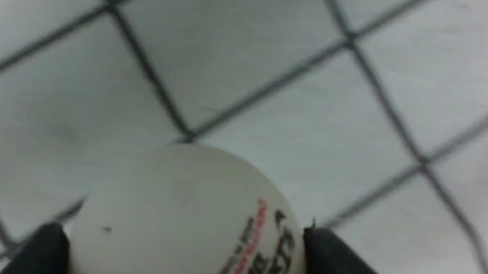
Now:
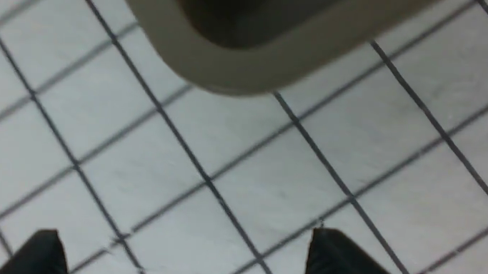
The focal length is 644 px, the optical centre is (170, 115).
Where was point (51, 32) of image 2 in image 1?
out of view
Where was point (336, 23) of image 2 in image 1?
out of view
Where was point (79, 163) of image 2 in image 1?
out of view
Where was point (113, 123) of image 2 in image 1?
out of view
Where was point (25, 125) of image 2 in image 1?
out of view
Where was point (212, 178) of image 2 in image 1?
out of view
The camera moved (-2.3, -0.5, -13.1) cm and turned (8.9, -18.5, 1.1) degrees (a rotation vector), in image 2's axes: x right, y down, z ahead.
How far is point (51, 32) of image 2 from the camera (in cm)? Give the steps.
In image 1: out of view, so can't triangulate
Depth by eye ≈ 31.2 cm
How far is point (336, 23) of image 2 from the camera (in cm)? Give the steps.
In image 1: out of view, so can't triangulate
Depth by eye ≈ 20.0 cm
